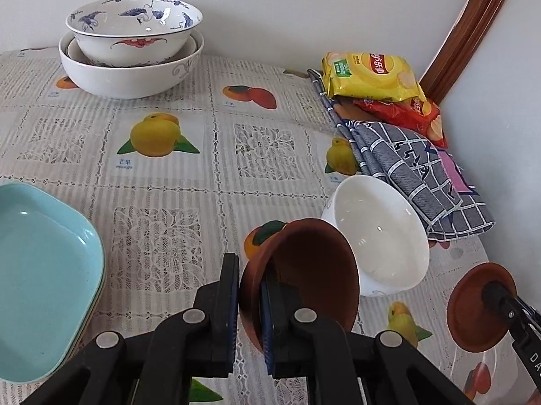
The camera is 22.2 cm above the table.
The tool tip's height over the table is 10.1 cm.
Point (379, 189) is 5.4 cm above the table.
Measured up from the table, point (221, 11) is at 7.9 cm.
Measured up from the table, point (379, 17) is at 16.7 cm.
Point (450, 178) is 3.9 cm above the table.
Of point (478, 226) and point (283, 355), point (283, 355) is higher.
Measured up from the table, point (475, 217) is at 3.9 cm.
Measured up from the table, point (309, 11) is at 11.9 cm.
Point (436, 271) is 0.0 cm above the table.
